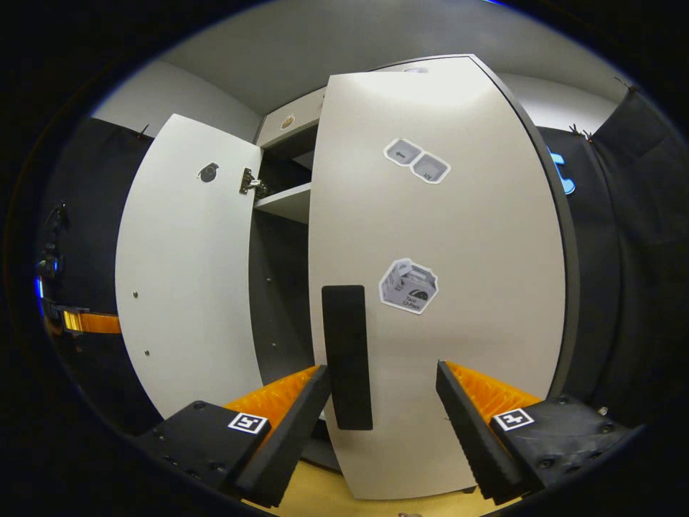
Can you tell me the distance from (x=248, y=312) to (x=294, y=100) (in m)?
0.565

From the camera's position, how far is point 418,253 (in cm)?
21.5

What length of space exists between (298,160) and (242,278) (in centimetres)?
38.8

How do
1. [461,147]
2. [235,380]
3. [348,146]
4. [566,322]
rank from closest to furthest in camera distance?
[566,322] → [461,147] → [348,146] → [235,380]

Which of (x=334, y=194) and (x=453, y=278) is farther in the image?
(x=334, y=194)

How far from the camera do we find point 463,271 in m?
0.195

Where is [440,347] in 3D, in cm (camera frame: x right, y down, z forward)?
(9.2, 10.0, 19.5)

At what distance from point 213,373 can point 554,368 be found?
490 mm

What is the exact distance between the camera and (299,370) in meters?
0.508

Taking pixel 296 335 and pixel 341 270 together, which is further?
pixel 296 335

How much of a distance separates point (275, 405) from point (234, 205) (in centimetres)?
41.4

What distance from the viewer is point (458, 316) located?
0.191 metres

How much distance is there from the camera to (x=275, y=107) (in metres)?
0.459

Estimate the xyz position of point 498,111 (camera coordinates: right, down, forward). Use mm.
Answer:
(188, -225, 186)

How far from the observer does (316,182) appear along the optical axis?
0.273m

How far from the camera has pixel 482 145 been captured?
7.68 inches

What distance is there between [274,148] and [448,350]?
21.79 inches

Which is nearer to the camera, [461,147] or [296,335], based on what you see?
[461,147]

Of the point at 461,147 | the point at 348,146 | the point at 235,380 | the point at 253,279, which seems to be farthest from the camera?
the point at 253,279

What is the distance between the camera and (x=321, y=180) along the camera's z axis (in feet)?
0.886

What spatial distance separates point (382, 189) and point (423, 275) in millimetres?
114

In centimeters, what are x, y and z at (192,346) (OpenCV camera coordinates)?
(-25.7, 15.6, 28.6)

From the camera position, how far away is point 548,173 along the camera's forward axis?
0.516ft
